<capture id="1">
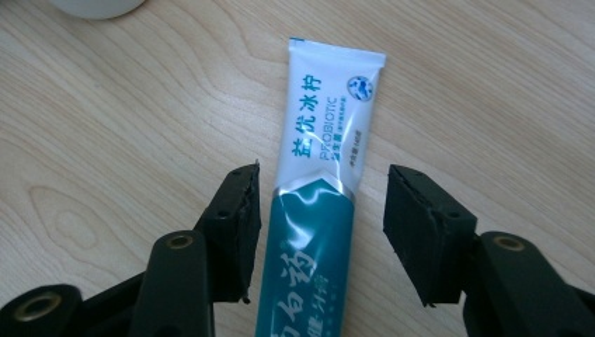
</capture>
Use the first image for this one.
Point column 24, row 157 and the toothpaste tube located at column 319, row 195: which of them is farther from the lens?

Comparing how far point column 24, row 157 and the toothpaste tube located at column 319, row 195 are from the camera, the farther is point column 24, row 157.

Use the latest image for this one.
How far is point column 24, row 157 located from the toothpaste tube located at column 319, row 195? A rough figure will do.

The direct distance between point column 24, row 157 and the toothpaste tube located at column 319, row 195 works out to 149 mm.

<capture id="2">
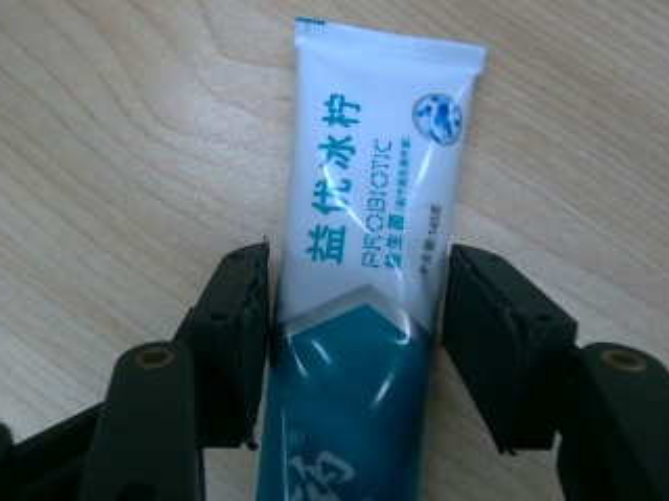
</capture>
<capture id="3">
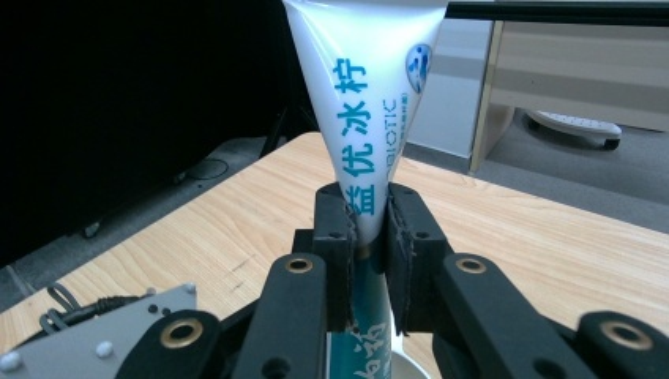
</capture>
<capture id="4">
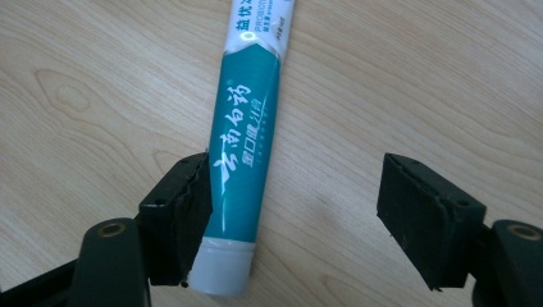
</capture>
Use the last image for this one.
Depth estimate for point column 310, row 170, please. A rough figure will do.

Measured from the camera, point column 310, row 170 is 160 mm away.

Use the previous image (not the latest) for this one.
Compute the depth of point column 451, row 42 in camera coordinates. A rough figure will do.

The distance from the camera to point column 451, row 42 comes out to 1290 mm.

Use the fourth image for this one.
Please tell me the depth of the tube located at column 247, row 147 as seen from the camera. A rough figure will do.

The photo places the tube located at column 247, row 147 at a depth of 140 mm.

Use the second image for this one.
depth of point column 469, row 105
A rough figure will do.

From where the picture was taken, point column 469, row 105 is about 109 mm away.

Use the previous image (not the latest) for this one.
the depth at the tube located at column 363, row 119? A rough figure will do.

In camera coordinates, the tube located at column 363, row 119 has a depth of 82 mm.

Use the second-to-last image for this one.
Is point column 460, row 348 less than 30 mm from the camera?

No

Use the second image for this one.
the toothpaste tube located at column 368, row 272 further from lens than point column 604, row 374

Yes

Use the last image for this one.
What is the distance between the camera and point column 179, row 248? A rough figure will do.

Measured from the camera, point column 179, row 248 is 69 mm away.

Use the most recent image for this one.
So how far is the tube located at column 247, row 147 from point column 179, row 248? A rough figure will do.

Point column 179, row 248 lies at a distance from the tube located at column 247, row 147 of about 76 mm.

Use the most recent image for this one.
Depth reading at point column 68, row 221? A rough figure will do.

Relative to the camera, point column 68, row 221 sits at a depth of 153 mm.

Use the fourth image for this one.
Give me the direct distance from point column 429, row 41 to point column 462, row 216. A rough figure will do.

A straight line from point column 429, row 41 to point column 462, row 216 would be 158 mm long.

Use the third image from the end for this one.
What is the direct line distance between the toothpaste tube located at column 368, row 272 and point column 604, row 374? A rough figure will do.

The toothpaste tube located at column 368, row 272 and point column 604, row 374 are 46 mm apart.

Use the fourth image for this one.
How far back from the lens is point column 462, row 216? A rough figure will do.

From where the picture was taken, point column 462, row 216 is about 64 mm away.

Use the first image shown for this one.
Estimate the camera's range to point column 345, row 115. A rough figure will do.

Seen from the camera, point column 345, row 115 lies at a depth of 130 mm.

